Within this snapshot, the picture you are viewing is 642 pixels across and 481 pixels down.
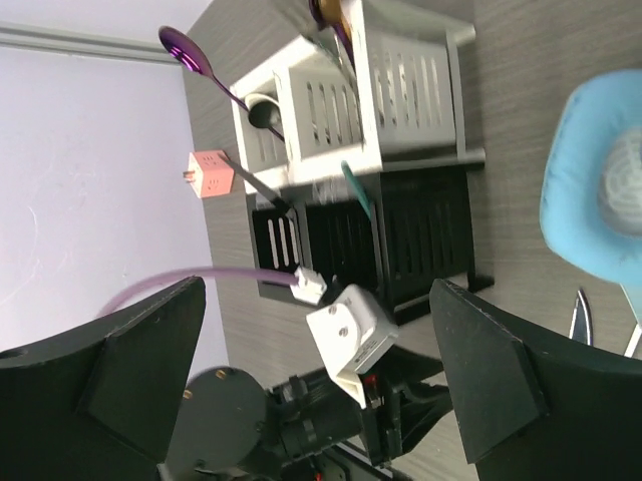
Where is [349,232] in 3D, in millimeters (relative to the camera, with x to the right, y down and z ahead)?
(24, -6, 346)

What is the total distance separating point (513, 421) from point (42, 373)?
93 mm

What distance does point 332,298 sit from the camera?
259 millimetres

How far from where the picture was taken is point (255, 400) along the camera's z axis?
22.5cm

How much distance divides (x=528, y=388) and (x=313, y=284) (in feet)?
0.603

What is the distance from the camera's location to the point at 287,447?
0.890 ft

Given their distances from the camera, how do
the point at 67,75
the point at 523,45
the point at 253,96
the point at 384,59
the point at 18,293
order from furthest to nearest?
the point at 67,75, the point at 18,293, the point at 253,96, the point at 523,45, the point at 384,59

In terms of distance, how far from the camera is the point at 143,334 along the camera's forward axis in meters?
0.100

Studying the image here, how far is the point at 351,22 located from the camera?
24.6 cm

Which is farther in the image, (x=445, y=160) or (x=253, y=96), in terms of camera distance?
(x=253, y=96)

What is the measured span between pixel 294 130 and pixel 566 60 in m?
0.201

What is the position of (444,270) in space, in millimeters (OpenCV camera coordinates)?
(99, 24, 316)

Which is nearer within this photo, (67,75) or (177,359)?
(177,359)

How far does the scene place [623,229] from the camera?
22.0cm

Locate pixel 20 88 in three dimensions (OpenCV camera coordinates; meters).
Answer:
(-0.513, -0.258, 0.661)

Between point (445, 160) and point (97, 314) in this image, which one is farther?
point (97, 314)

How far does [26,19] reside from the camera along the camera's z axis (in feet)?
2.078

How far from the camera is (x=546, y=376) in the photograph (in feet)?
0.240

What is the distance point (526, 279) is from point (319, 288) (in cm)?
17.9

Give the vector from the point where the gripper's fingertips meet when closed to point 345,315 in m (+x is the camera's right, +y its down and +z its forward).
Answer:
(0.017, 0.028, 0.092)

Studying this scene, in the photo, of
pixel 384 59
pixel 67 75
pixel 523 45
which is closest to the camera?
pixel 384 59

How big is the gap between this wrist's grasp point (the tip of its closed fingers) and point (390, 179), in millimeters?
139

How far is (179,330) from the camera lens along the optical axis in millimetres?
125

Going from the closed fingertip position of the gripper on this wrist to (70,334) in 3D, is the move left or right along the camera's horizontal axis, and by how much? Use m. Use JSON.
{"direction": "left", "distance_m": 0.055}

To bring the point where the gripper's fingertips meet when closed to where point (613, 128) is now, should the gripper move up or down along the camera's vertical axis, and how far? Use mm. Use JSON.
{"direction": "up", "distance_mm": 75}

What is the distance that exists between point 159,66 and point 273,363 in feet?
2.076

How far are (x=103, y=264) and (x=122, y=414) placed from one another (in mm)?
737
